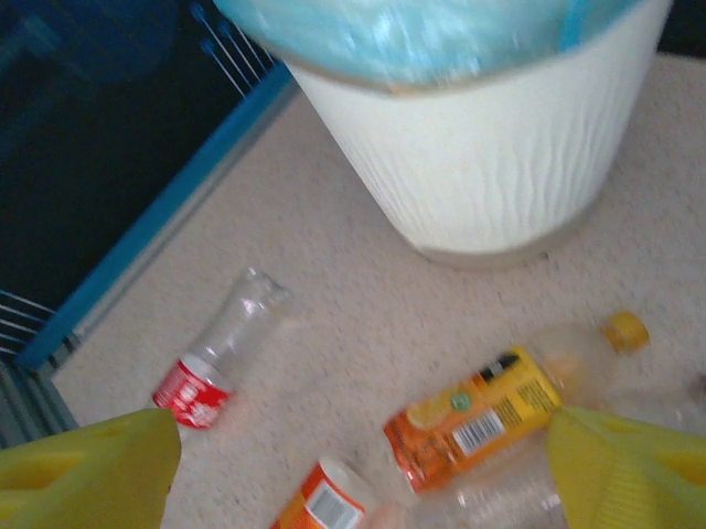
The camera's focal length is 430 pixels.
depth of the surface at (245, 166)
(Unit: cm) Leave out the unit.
59.6
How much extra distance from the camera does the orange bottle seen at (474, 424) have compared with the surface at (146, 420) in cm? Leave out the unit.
22.1
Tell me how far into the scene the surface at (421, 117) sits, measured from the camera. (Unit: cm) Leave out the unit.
22.6
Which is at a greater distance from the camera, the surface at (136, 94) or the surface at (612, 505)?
surface at (136, 94)
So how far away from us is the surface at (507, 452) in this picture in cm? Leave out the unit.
31.1
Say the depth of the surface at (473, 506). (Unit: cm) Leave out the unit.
33.0
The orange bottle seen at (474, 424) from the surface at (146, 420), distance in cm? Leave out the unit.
26.6
